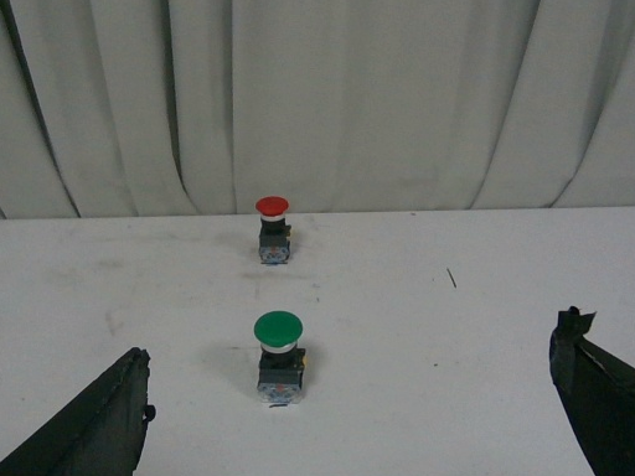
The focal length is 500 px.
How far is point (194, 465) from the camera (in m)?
0.366
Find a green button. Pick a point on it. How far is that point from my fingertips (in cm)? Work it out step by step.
Where the fingertips would meet: at (329, 350), depth: about 10.0 cm
Green button: at (278, 329), depth: about 37.8 cm
Forward = object depth - fingertip depth = 37.8 - 10.0 = 27.8 cm
Right of the fingertips: about -1.8 cm
Down from the fingertips: about 4.6 cm
Straight-line distance = sqrt(forward^2 + right^2 + down^2) = sqrt(27.8^2 + (-1.8)^2 + 4.6^2) = 28.2 cm
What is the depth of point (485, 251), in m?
0.607
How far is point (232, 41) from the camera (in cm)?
55.8
